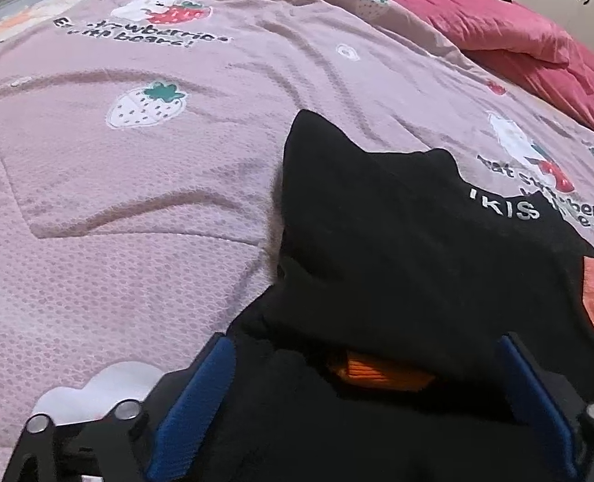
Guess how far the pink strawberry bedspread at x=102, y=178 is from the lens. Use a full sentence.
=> From the lens, the pink strawberry bedspread at x=102, y=178 is about 20.2 cm away.
